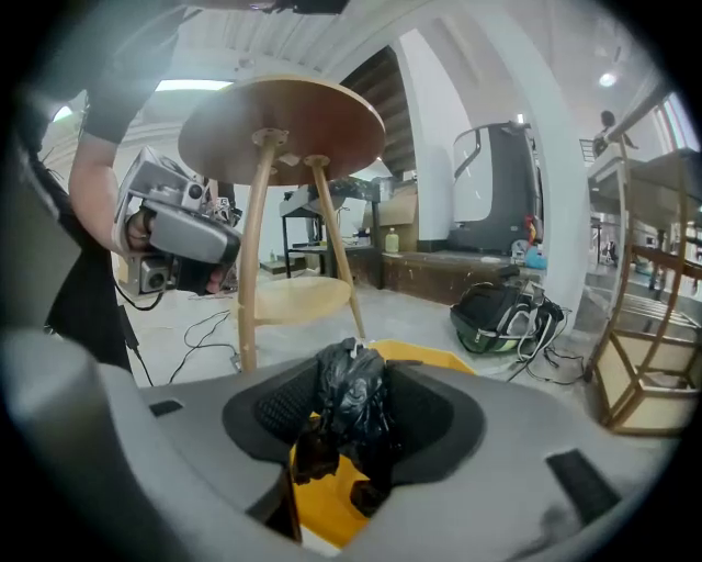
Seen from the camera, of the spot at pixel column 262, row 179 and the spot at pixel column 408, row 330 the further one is the spot at pixel column 408, row 330.
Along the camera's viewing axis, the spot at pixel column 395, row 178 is 226.8 centimeters out.
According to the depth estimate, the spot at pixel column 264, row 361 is 57.9 centimeters from the camera.
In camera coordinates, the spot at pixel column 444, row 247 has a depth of 135.3 centimeters.
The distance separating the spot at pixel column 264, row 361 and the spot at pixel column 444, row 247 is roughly 153.3 centimeters.
